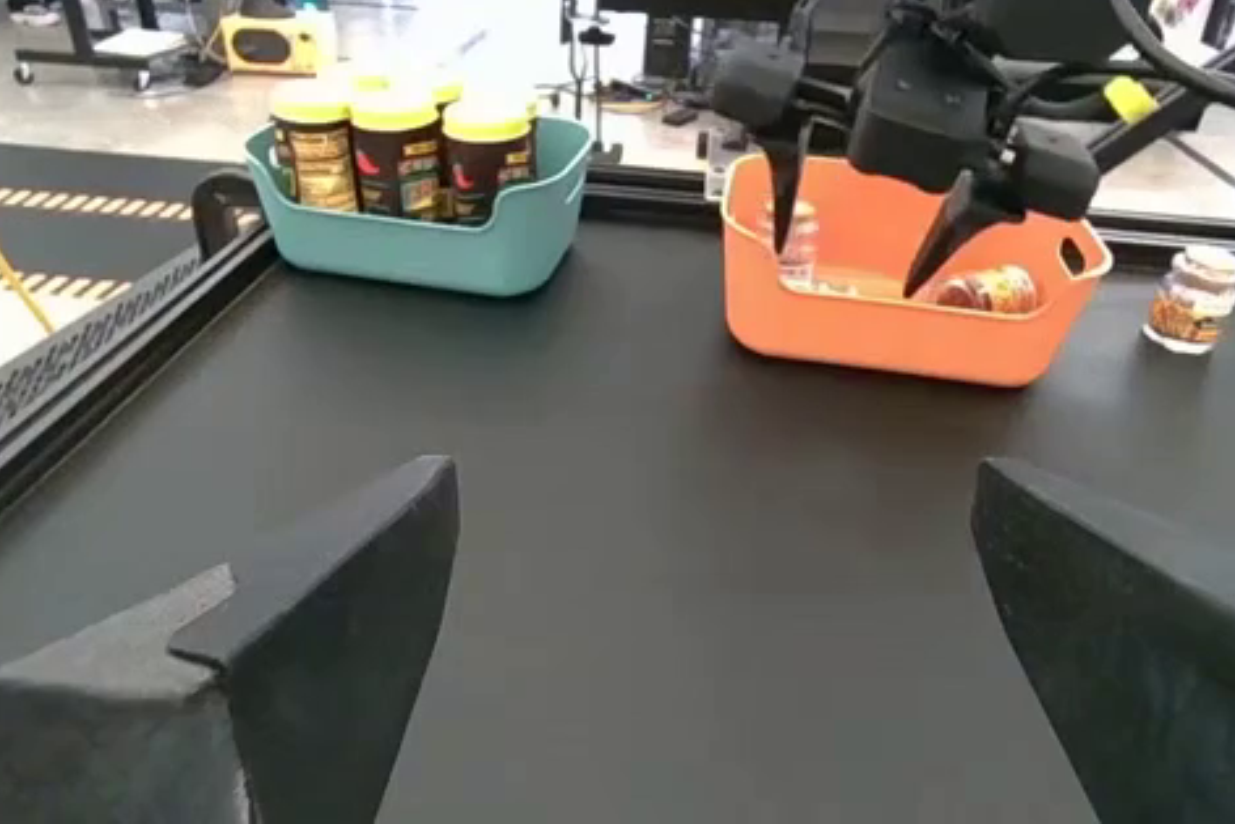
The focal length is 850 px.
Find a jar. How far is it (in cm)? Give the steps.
Position in the image: (1191, 304)
Endpoints: (1173, 348), (1217, 250)
Span in the image = √((1217 - 1173)² + (348 - 250)²) = 107 px
Actual span ≈ 6.3 cm
Depth = focal length · actual span / span in the image = 850 · 6.3 / 107 = 50.0 cm
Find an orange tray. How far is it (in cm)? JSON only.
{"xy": [896, 336], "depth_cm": 46.1}
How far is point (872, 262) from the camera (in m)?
0.58
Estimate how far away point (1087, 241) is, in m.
0.46
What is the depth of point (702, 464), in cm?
40.8
